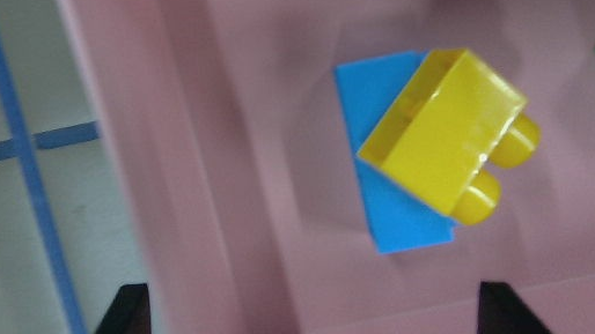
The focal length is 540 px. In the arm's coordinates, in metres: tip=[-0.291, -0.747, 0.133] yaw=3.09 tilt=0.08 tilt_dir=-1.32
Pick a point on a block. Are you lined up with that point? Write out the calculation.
Block: pixel (402, 223)
Spot straight below the gripper: (306, 190)
Gap right in the picture ≈ 0.046 m
Gap up in the picture ≈ -0.010 m
Picture right, in the arm's axes = (cos(yaw), sin(yaw)) = (cos(3.09), sin(3.09)) = (-0.999, 0.052)
Picture up, in the arm's axes = (-sin(yaw), cos(yaw)) = (-0.052, -0.999)
Move = gap right × picture right + gap up × picture up = 0.046 × (-0.999, 0.052) + (-0.010) × (-0.052, -0.999) = (-0.045, 0.012) m
Goal = tip + move = (-0.291, -0.747) + (-0.045, 0.012) = (-0.336, -0.735) m
Distance to move = √((-0.045)² + 0.012²) = 0.047 m
Lined up (within 0.02 m)? 0.047 ≥ 0.02, so no
